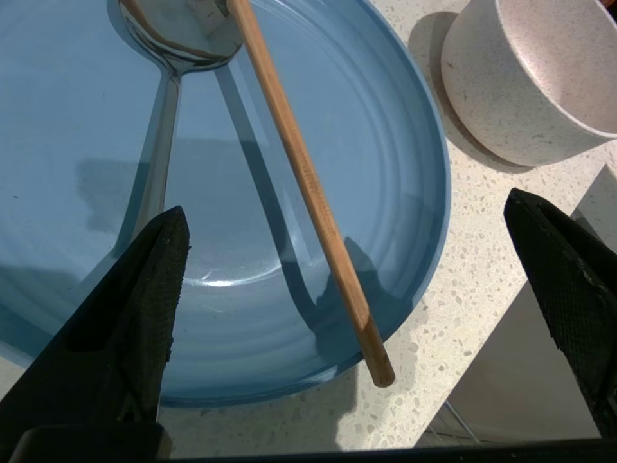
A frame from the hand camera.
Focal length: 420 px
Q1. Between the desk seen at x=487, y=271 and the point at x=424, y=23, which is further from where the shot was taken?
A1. the point at x=424, y=23

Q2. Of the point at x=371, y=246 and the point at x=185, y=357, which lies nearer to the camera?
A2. the point at x=185, y=357

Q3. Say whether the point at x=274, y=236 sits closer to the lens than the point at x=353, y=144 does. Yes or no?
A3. yes

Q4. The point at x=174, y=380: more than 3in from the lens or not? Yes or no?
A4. yes

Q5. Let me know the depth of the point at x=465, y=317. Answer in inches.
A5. about 7.9in

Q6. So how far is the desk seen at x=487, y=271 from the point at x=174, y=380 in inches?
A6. about 6.4in

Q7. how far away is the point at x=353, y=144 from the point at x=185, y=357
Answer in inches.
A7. about 4.6in

